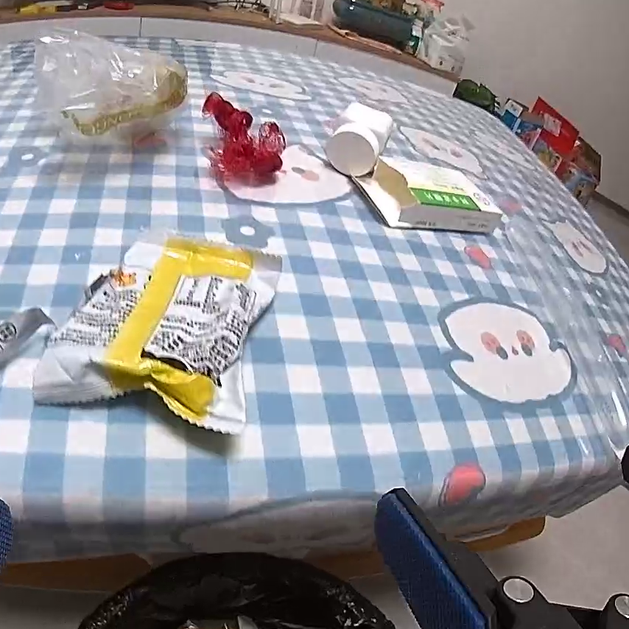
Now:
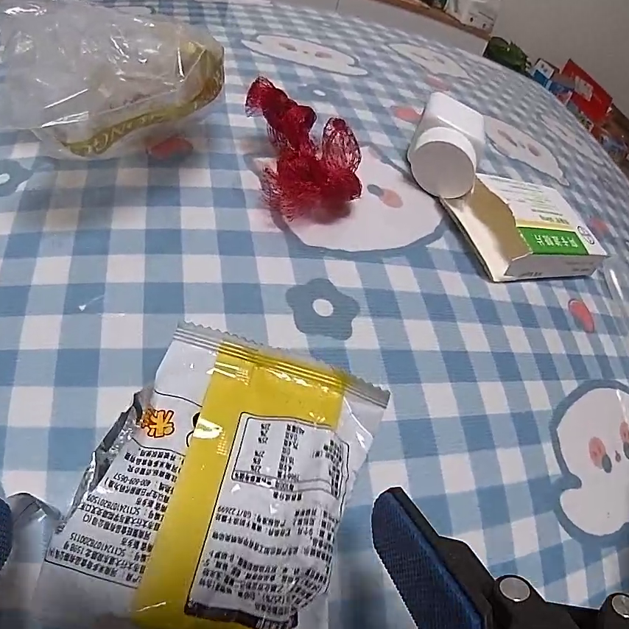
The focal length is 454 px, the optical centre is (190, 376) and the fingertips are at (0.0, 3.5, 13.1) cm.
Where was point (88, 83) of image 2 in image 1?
[95, 86]
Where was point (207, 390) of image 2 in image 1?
[158, 263]
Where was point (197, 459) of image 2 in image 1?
[151, 294]
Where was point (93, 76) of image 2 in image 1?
[99, 83]
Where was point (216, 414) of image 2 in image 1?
[164, 274]
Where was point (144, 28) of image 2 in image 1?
[134, 56]
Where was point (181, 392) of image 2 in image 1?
[141, 264]
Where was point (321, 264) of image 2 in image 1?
[248, 208]
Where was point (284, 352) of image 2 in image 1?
[213, 244]
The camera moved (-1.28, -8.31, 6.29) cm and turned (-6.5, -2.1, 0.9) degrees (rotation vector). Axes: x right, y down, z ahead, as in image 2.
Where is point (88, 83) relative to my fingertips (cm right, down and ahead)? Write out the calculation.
Same point in image 1: (95, 86)
Lens distortion: too large to triangulate
Depth by eye ≈ 14.3 cm
Right of the camera ≈ -3.9 cm
Down from the camera ≈ -11.1 cm
From the fingertips = (right, down, depth) − fingertips = (-3.9, -11.1, 14.3) − (0.0, 3.5, 13.1) = (-3.9, -14.6, 1.2) cm
Between the fingers? no
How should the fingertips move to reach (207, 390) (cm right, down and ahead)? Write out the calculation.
Same point in image 1: (158, 263)
Lens distortion: small
With the camera's turn undone = (158, 263) rotated by (6.5, 2.1, -0.9) degrees = (172, 207)
Shift in y = 207 − 390 = -183 px
Pixels from centre = 207 − 376 = -169 px
Depth = (focal length × move down − pixels from centre × move ahead) ÷ shift = (454 × (-8.31) − (-169) × 6.29) ÷ (-183) = (-3772.74 − (-1063.01)) ÷ (-183) = -2709.73 ÷ (-183) = 14.8 cm
Right of the camera = (x − centre x) × depth ÷ focal length = (207 − 190) × 14.8 ÷ 454 = 0.6 cm
Down from the camera = (y − centre y) × depth ÷ focal length = (390 − 376) × 14.8 ÷ 454 = 0.5 cm
From the fingertips = (right, down, depth) − fingertips = (0.6, 0.5, 14.8) − (0.0, 3.5, 13.1) = (0.6, -3.0, 1.7) cm
Between the fingers? no
